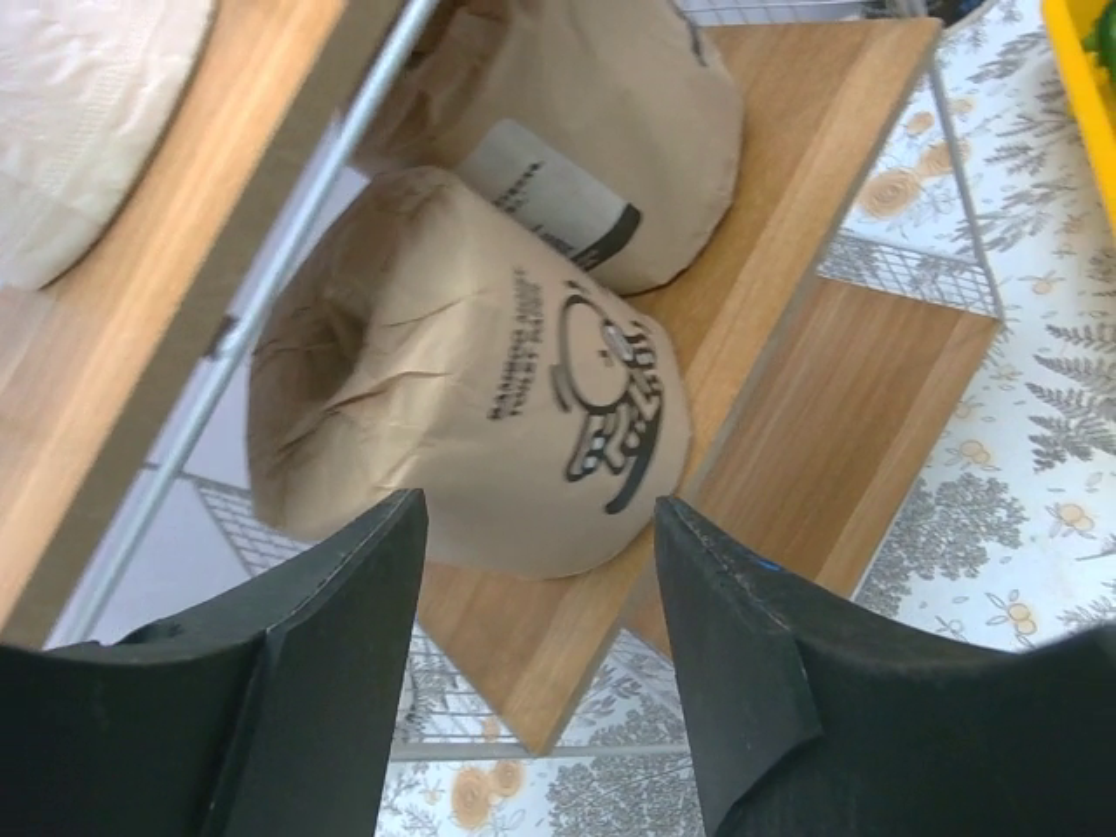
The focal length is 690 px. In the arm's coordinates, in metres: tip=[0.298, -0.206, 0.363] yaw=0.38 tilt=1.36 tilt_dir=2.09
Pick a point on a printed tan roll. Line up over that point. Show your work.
Printed tan roll: at (440, 356)
Spot straight below the gripper: (867, 656)
Gap right in the picture ≈ -0.015 m
Gap up in the picture ≈ 0.034 m
Picture right, in the arm's axes = (cos(yaw), sin(yaw)) = (cos(0.38), sin(0.38)) = (0.929, 0.371)
Picture up, in the arm's axes = (-sin(yaw), cos(yaw)) = (-0.371, 0.929)
Move = gap right * picture right + gap up * picture up = -0.015 * (0.929, 0.371) + 0.034 * (-0.371, 0.929) = (-0.027, 0.026) m
Target = tip + move = (0.298, -0.206) + (-0.027, 0.026) = (0.271, -0.180) m
Length of the move = sqrt((-0.027)^2 + 0.026^2) = 0.037 m
Lined up to begin with (within 0.02 m)? 0.037 >= 0.02, so no
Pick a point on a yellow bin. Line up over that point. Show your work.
Yellow bin: at (1087, 105)
Spot straight below the gripper: (867, 656)
Gap right in the picture ≈ 0.179 m
Gap up in the picture ≈ 0.270 m
Picture right, in the arm's axes = (cos(yaw), sin(yaw)) = (cos(0.38), sin(0.38)) = (0.929, 0.371)
Picture up, in the arm's axes = (-sin(yaw), cos(yaw)) = (-0.371, 0.929)
Move = gap right * picture right + gap up * picture up = 0.179 * (0.929, 0.371) + 0.270 * (-0.371, 0.929) = (0.066, 0.317) m
Target = tip + move = (0.298, -0.206) + (0.066, 0.317) = (0.364, 0.111) m
Length of the move = sqrt(0.066^2 + 0.317^2) = 0.324 m
Lined up to begin with (within 0.02 m)? 0.324 >= 0.02, so no
